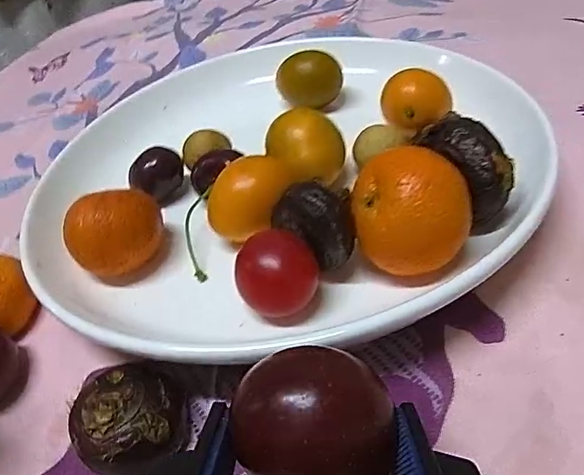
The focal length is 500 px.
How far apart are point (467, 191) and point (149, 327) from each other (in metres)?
0.126

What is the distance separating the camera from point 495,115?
0.234m

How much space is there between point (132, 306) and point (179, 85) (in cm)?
17.8

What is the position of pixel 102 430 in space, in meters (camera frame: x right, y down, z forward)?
(-0.061, 0.059, 0.141)

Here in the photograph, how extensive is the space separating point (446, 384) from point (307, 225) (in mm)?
71

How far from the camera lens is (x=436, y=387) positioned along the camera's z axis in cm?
15.1

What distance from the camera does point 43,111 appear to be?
0.431m

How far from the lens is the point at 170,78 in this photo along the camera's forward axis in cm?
31.7

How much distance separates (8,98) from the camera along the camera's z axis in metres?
0.495

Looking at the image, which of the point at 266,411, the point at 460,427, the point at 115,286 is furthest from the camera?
the point at 115,286

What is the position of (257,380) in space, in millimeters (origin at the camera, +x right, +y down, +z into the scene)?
(-8, 31, 107)

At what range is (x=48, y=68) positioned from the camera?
53.5cm

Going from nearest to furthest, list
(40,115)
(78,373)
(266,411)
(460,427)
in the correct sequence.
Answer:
(266,411) → (460,427) → (78,373) → (40,115)

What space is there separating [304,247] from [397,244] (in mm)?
31

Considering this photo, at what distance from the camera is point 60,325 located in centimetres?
20.7

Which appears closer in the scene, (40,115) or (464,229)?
(464,229)

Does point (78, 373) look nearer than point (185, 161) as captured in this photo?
Yes

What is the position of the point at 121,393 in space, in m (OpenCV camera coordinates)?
(-0.057, 0.050, 0.153)

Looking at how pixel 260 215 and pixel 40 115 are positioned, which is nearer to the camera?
pixel 260 215

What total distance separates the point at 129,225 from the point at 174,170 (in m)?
0.050

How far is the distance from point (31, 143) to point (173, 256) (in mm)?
253

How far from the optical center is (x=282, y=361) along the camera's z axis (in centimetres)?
10.8

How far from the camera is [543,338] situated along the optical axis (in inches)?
6.05
